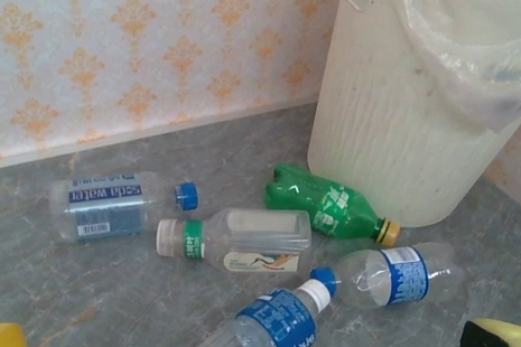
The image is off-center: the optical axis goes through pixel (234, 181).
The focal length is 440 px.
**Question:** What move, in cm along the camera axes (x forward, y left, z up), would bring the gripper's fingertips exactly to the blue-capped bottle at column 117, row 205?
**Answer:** (37.3, 12.5, 0.9)

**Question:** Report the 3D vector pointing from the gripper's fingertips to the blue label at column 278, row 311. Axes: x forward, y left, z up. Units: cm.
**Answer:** (28.8, -3.7, -7.9)

